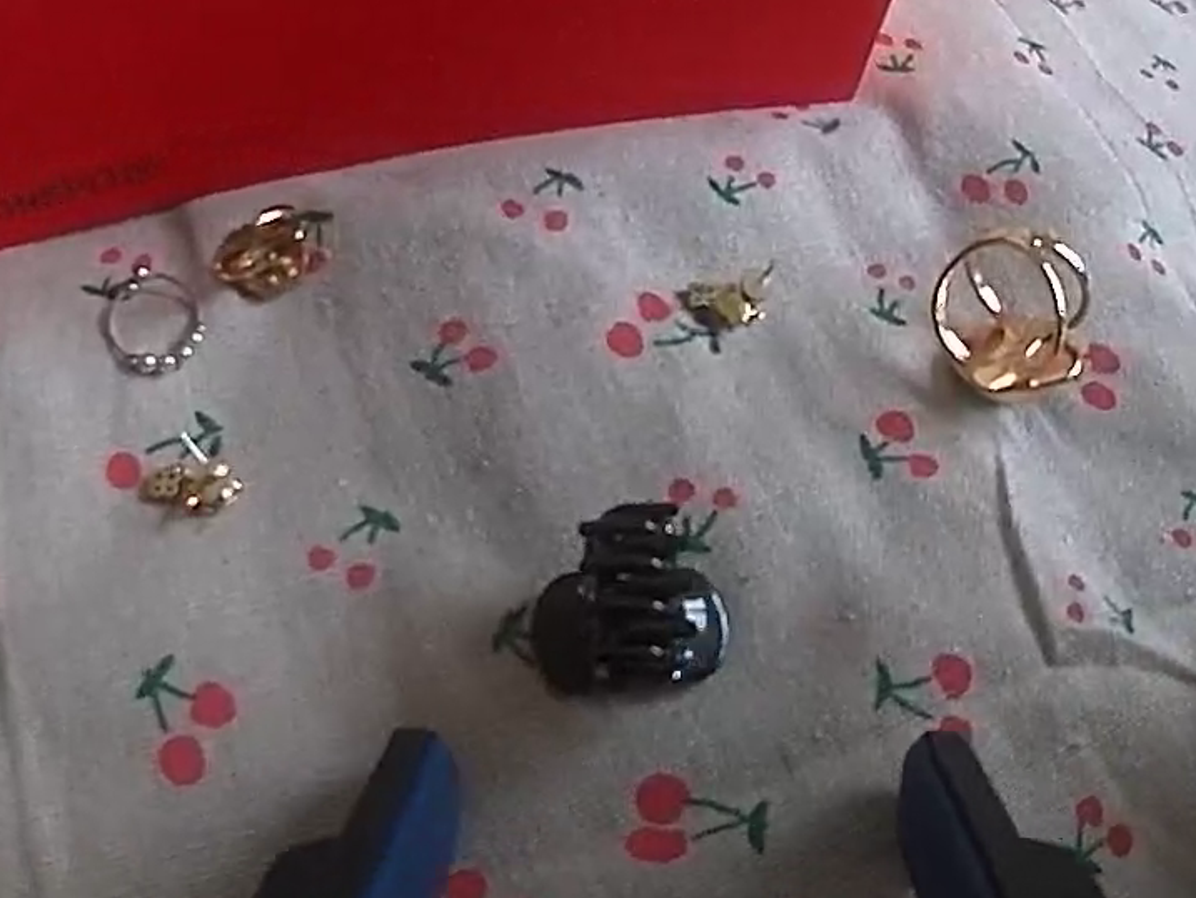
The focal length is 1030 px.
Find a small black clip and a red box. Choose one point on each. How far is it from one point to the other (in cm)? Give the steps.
Small black clip: pixel (628, 620), depth: about 12.1 cm
Red box: pixel (80, 77), depth: about 12.3 cm
Difference across the image: about 11.1 cm
Depth difference = 12.3 - 12.1 = 0.2 cm
Distance = sqrt(difference across the image^2 + depth difference^2) = sqrt(11.1^2 + 0.2^2) = 11.1 cm
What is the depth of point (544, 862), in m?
0.12
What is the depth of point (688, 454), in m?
0.15
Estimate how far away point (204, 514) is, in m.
0.13
